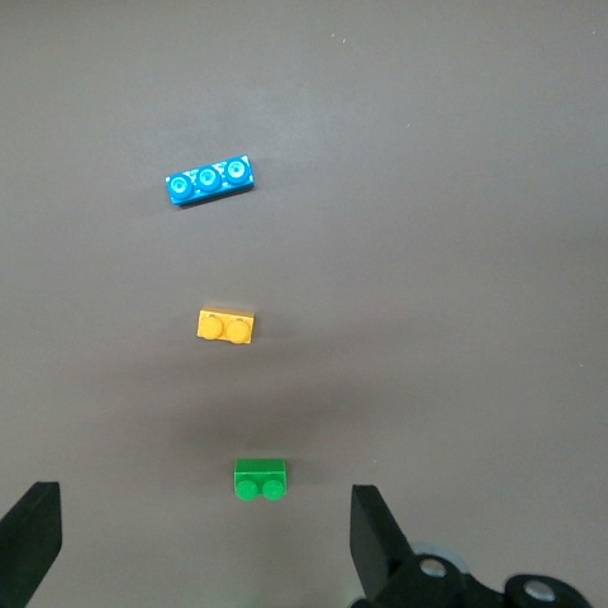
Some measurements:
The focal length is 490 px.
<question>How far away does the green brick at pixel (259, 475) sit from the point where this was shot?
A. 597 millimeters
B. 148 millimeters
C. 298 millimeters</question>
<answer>A</answer>
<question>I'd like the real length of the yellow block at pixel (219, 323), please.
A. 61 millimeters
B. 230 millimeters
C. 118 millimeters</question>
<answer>A</answer>
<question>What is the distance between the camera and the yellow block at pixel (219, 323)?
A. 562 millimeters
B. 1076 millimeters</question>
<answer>A</answer>
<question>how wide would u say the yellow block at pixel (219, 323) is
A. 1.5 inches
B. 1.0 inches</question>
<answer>A</answer>
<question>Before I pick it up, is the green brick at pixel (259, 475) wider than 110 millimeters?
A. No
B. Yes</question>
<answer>A</answer>
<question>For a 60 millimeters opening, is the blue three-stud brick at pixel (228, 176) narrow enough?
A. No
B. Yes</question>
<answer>B</answer>
